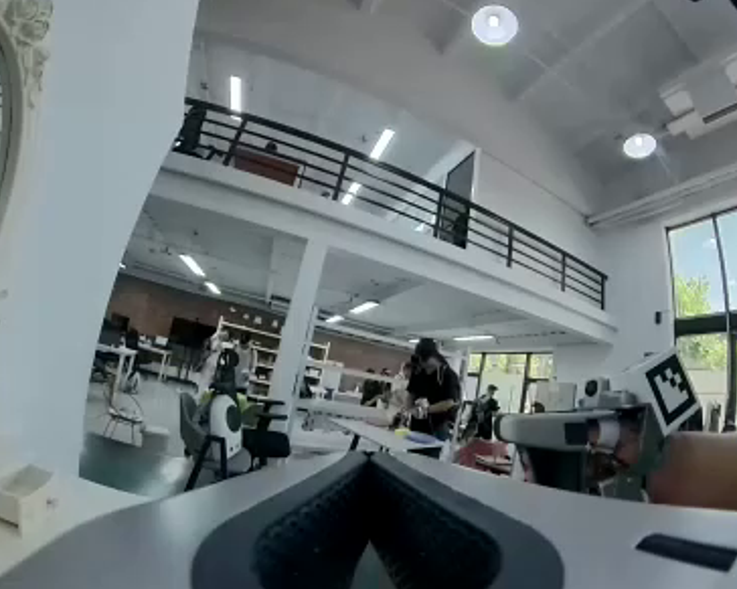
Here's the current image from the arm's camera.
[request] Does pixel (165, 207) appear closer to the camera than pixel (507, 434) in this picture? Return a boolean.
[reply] False
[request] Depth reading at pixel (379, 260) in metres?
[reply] I'd say 3.17 metres.
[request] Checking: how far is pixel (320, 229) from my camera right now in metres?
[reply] Around 2.99 metres.
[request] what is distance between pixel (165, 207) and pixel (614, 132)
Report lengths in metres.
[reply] Estimated: 6.39 metres.
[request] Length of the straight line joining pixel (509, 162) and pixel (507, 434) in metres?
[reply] Just about 5.11 metres.
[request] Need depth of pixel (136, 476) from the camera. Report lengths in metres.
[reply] Maybe 1.80 metres.
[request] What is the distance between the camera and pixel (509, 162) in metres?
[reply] Its depth is about 4.35 metres.
